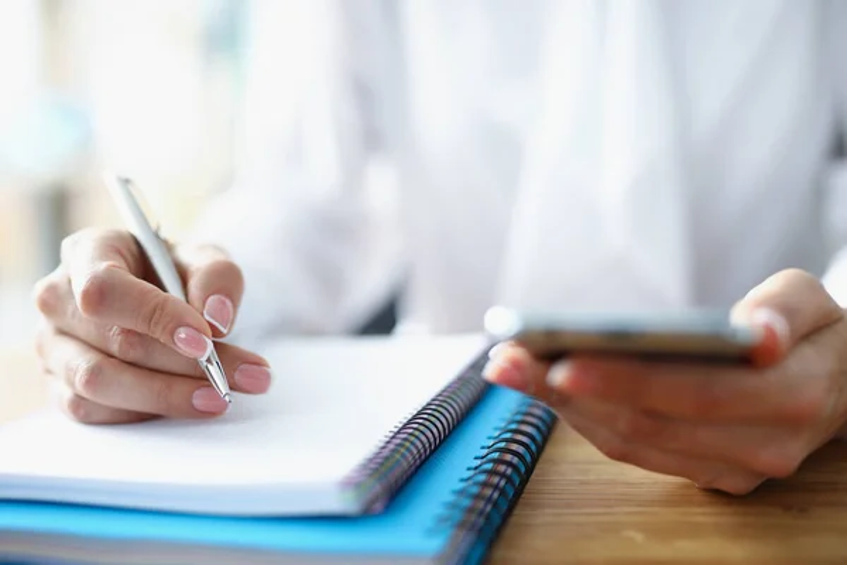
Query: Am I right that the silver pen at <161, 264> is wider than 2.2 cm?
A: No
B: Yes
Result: A
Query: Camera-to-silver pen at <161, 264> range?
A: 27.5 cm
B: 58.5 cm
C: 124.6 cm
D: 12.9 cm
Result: B
